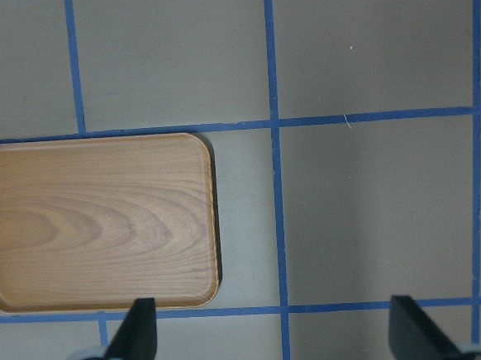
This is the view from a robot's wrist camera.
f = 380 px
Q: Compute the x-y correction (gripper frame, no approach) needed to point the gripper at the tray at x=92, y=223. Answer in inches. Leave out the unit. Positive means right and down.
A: [-8.2, 2.0]
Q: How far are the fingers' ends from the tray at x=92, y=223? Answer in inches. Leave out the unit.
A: 15.6
